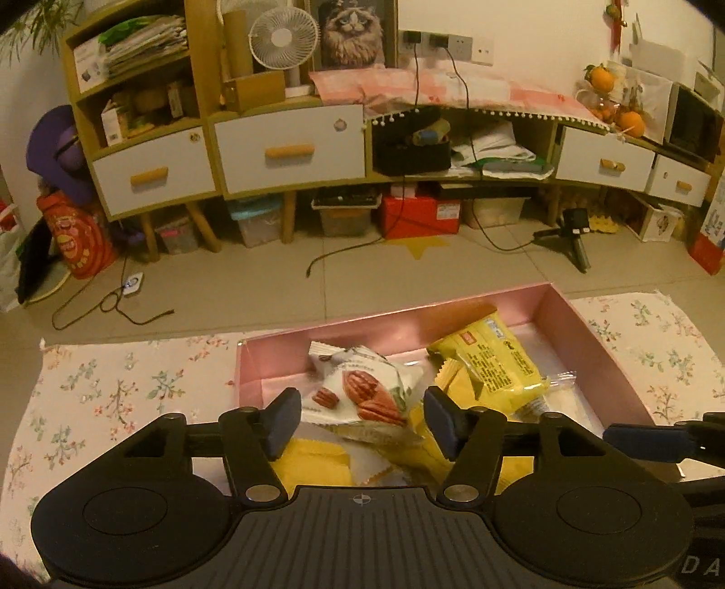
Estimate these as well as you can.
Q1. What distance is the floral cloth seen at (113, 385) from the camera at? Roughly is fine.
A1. Approximately 24 cm

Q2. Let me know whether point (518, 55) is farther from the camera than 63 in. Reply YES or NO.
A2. NO

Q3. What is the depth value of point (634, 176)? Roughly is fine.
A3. Approximately 82 cm

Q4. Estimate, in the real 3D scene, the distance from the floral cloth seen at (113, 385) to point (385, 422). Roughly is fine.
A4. Approximately 25 cm

